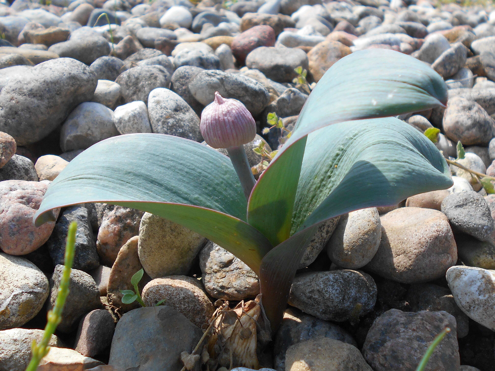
Could you tell me the width of the pebble at [414, 246] (cm)? Answer in JSON. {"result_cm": 5.5}
Could you tell me the width of the pink flower bud at [226, 123] (cm)? Answer in JSON. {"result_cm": 3.0}
Need to know how long the dark gray stone at [230, 89] is before moving on. (in cm) Answer in JSON. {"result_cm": 8.1}
How far away does the pink flower bud at [226, 123] sit from the point where this was shot (cm)? Answer in JSON. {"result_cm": 23.8}
The turkestan onion plant — depth (cm)? Answer in JSON. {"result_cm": 26.0}
Next: overall length of the turkestan onion plant. (in cm) Answer in JSON. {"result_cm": 23.9}
